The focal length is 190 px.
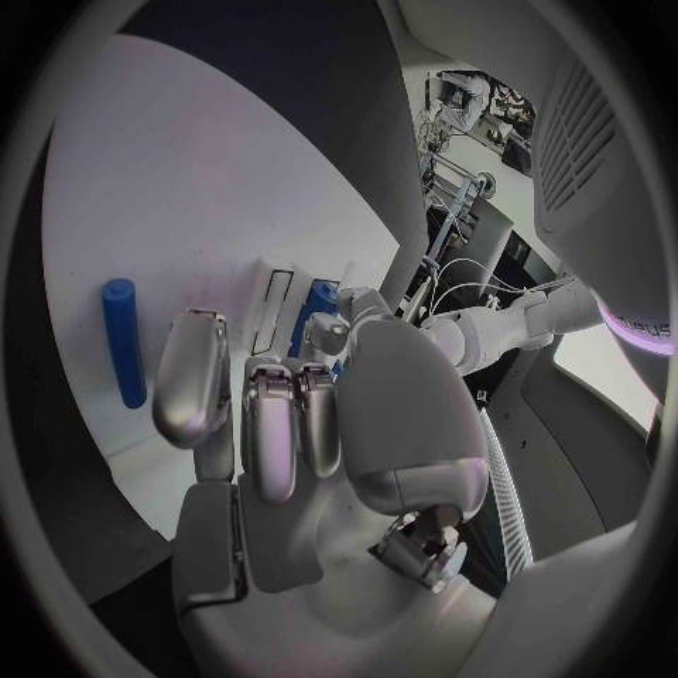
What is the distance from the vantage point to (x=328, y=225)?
5.79 inches

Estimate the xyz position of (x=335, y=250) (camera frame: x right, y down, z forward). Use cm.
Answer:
(0.1, -6.7, 17.4)

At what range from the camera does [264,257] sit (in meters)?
0.11

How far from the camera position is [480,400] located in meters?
2.71

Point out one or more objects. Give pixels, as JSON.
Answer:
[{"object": "blue cylinder", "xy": [123, 339]}]

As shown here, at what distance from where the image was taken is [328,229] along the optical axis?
150mm

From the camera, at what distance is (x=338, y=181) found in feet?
0.42

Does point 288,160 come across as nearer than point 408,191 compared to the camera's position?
Yes

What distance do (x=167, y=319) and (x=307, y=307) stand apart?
0.321 ft

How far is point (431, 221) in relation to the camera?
5.322 feet

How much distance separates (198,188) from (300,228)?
7.4 cm

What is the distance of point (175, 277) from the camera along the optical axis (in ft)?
0.23

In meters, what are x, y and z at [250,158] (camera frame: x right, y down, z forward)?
(-0.042, -0.072, 0.073)

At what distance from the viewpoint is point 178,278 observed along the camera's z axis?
7.3cm

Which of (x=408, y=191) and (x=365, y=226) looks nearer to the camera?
(x=365, y=226)

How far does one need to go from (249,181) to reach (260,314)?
0.07 metres

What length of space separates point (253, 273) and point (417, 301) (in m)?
1.52

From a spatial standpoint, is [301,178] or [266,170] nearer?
[266,170]
